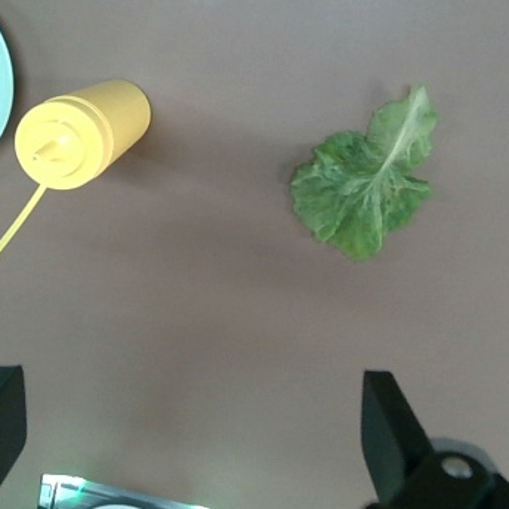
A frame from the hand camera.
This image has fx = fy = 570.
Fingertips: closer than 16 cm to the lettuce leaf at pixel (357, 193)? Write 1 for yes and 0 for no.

0

